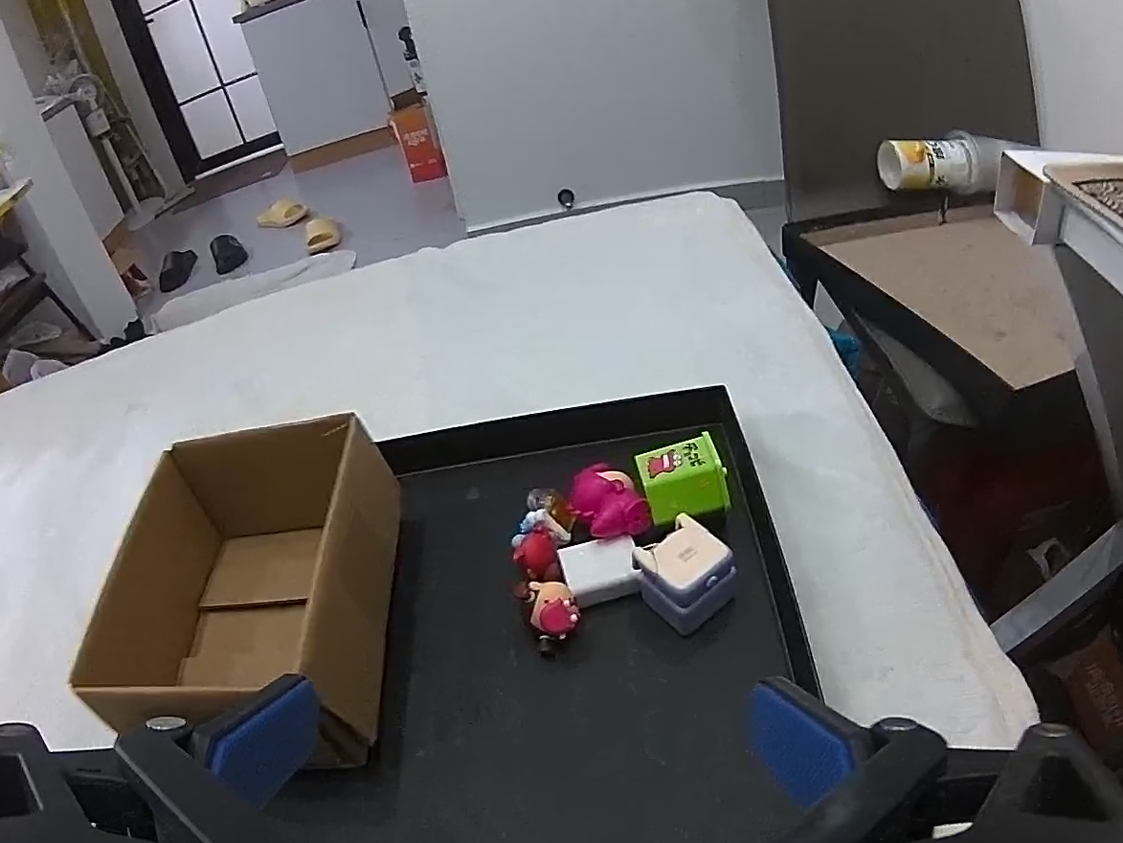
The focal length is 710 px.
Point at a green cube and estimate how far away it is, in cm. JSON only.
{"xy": [683, 475], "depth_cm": 40.5}
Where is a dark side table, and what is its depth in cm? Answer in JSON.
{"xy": [963, 282], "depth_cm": 58.9}
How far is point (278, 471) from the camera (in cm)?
46.0
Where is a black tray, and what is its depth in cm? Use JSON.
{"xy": [609, 703], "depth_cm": 37.0}
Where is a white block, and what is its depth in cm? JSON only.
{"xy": [596, 571], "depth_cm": 40.4}
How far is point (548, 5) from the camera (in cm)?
128.2
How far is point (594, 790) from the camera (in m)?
0.340
